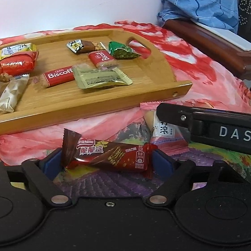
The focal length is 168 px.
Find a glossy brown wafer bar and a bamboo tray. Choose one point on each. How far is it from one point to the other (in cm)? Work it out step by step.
Glossy brown wafer bar: pixel (111, 156), depth ≈ 13.1 cm
Bamboo tray: pixel (66, 112), depth ≈ 17.3 cm
Gap in the image plane ≈ 5.8 cm
Depth gap = 17.3 − 13.1 = 4.2 cm
Distance = √(gap in the image plane² + depth gap²) = √(5.8² + 4.2²) = 7.2 cm
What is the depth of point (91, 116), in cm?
19.1
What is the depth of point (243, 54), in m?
0.40
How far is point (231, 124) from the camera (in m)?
0.08
